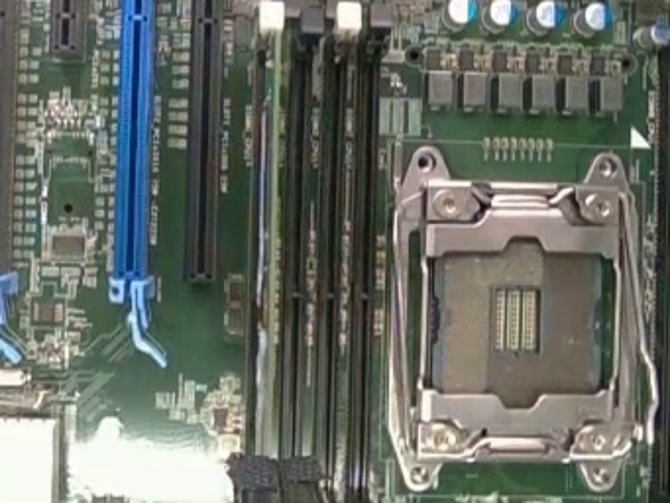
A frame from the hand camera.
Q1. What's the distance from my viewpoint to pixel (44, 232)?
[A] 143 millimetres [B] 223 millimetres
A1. B

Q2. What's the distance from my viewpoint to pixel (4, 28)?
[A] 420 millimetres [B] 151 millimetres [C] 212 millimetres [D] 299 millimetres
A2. C

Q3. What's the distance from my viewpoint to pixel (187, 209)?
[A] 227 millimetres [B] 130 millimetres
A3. A

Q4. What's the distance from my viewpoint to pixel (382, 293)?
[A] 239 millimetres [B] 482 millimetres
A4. A

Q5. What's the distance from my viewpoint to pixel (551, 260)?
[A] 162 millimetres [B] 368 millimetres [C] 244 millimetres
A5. C

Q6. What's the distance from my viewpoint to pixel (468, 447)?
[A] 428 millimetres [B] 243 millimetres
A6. B

